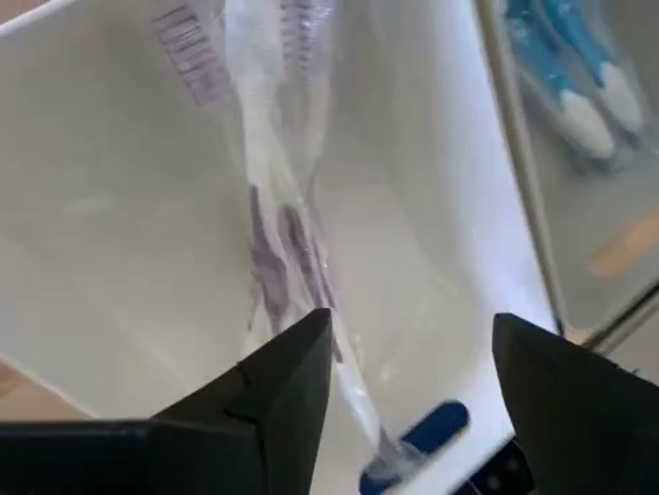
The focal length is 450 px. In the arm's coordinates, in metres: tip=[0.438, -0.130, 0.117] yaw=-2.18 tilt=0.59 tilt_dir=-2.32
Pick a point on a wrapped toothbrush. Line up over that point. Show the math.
Wrapped toothbrush: pixel (290, 235)
Spot straight below the gripper: (274, 222)
Gap right in the image ~ 0.007 m
Gap up in the image ~ -0.008 m
Image right, in the arm's axes = (cos(yaw), sin(yaw)) = (cos(-2.18), sin(-2.18)) = (-0.572, -0.820)
Image up, in the arm's axes = (-sin(yaw), cos(yaw)) = (0.820, -0.572)
Move = gap right * image right + gap up * image up = 0.007 * (-0.572, -0.820) + (-0.008) * (0.820, -0.572) = (-0.011, -0.001) m
Goal = tip + move = (0.438, -0.130) + (-0.011, -0.001) = (0.427, -0.131) m
Distance to move = sqrt((-0.011)**2 + (-0.001)**2) = 0.011 m
Lined up before moving (within 0.02 m)? 0.011 < 0.02, so yes
